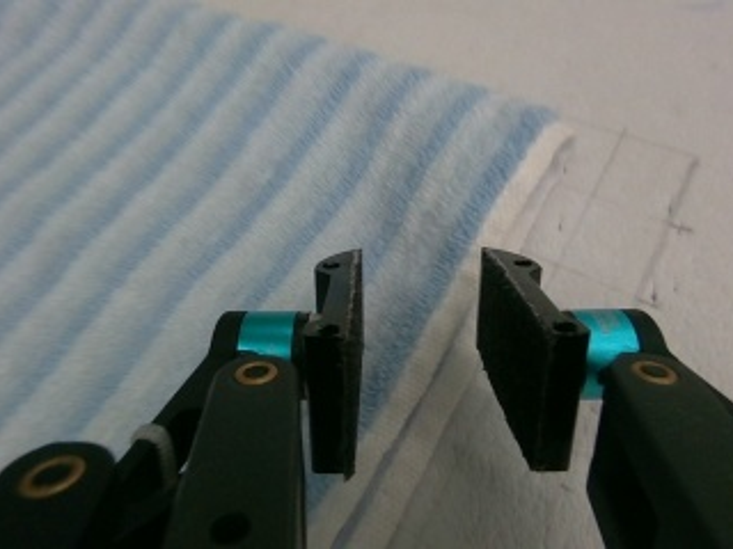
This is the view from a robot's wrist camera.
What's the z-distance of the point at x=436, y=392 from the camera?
11.3 cm.
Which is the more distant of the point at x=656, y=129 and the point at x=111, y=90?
The point at x=111, y=90 is the farther one.
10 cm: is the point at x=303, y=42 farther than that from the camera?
yes
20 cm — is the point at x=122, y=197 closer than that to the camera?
yes
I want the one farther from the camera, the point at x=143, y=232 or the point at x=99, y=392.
The point at x=143, y=232 is the farther one.
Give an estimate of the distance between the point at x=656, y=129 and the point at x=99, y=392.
approx 16.5 cm
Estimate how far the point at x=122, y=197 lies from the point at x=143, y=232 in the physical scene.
My estimate is 1.6 cm.
